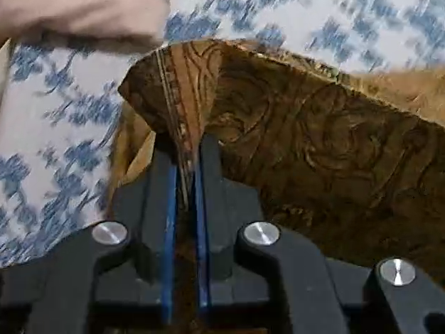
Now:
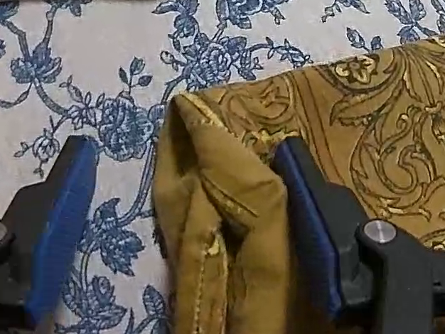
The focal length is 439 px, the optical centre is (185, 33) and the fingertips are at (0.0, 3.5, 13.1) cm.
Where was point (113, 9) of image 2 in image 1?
[105, 57]
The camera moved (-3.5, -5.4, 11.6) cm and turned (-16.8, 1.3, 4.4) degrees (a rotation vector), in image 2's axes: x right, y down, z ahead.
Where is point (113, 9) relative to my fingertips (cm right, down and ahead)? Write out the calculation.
Same point in image 1: (105, 57)
Lens distortion: small
Corrected for the turn = (105, 57) rotated by (16.8, -1.3, -4.4) degrees = (89, -67)
Shift in y = -67 − 9 = -76 px
Pixels from centre = -67 − 33 = -100 px
Depth = (focal length × move down − pixels from centre × move ahead) / shift = (439 × (-5.4) − (-100) × 11.6) / (-76) = (-2370.6 − (-1160)) / (-76) = -1210.6 / (-76) = 15.9 cm
Right of the camera = (x − centre x) × depth / focal length = (113 − 185) × 15.9 / 439 = -2.6 cm
Down from the camera = (y − centre y) × depth / focal length = (9 − 33) × 15.9 / 439 = -0.9 cm
From the fingertips = (right, down, depth) − fingertips = (-2.6, -0.9, 15.9) − (0.0, 3.5, 13.1) = (-2.6, -4.4, 2.8) cm
Between the fingers? no
